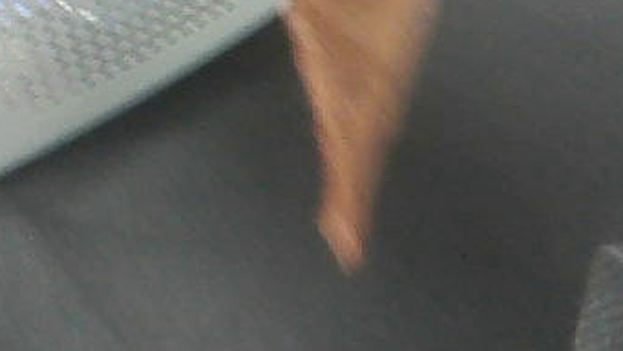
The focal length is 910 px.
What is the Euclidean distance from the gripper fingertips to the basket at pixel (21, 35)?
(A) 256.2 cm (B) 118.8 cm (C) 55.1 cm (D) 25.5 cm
D
